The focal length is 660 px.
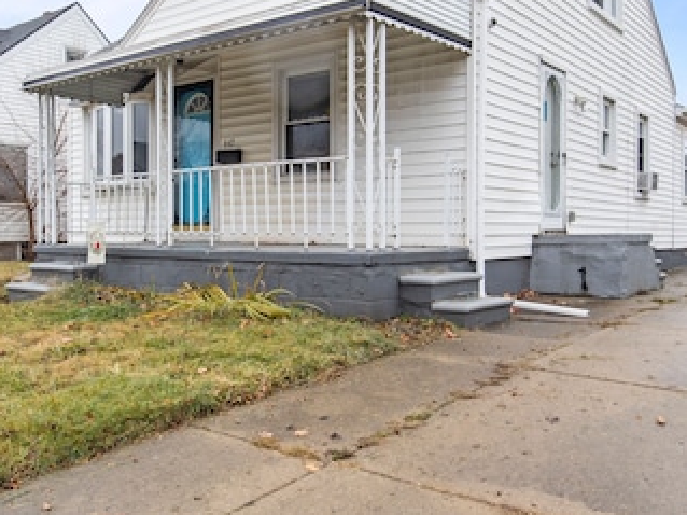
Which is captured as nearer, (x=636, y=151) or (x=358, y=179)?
(x=358, y=179)

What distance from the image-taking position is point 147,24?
981cm

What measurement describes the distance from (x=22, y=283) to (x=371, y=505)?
7.58 meters

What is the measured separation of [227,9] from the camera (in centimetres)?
892

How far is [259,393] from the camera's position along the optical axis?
4107 mm

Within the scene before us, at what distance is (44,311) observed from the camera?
7.09 metres

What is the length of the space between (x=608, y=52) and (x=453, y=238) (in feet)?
18.7

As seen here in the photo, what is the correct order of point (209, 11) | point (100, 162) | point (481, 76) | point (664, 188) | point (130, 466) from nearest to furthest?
1. point (130, 466)
2. point (481, 76)
3. point (209, 11)
4. point (100, 162)
5. point (664, 188)

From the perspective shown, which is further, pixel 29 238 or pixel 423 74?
pixel 29 238

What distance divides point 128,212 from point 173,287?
248 cm

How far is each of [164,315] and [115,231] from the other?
14.2 ft

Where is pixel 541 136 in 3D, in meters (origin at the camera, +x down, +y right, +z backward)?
(-1.66, 2.69, -9.27)

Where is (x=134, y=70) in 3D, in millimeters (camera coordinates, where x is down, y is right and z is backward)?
(-2550, -2849, -8792)

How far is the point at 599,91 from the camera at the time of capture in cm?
1109

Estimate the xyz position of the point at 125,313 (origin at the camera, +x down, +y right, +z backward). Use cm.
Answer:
(58, -229, -683)

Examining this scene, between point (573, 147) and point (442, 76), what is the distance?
3.28 metres

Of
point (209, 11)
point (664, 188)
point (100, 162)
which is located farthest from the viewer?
point (664, 188)

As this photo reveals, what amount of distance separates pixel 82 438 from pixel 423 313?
12.8ft

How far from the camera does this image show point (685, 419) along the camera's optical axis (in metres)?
3.70

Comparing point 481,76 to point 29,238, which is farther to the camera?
point 29,238

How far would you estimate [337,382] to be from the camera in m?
4.44

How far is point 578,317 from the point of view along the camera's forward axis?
7.23m

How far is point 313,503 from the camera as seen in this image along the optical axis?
260cm
